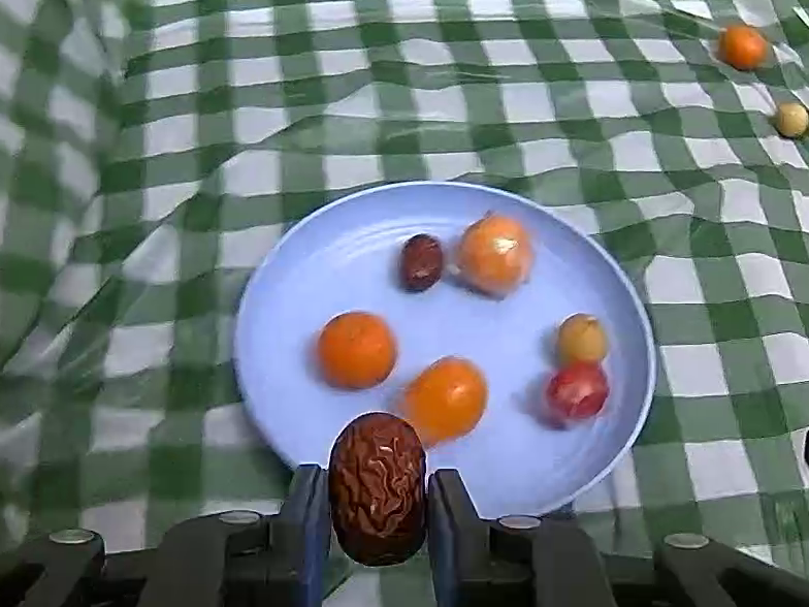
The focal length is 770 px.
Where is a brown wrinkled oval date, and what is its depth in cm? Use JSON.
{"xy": [377, 488], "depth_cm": 13.7}
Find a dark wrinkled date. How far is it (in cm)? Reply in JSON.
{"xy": [423, 263], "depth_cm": 39.4}
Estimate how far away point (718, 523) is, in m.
0.322
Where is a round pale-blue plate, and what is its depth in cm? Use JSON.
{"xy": [302, 272], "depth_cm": 39.2}
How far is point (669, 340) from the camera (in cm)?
38.7
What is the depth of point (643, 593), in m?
0.089
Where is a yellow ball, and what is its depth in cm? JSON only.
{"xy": [791, 119], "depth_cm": 48.3}
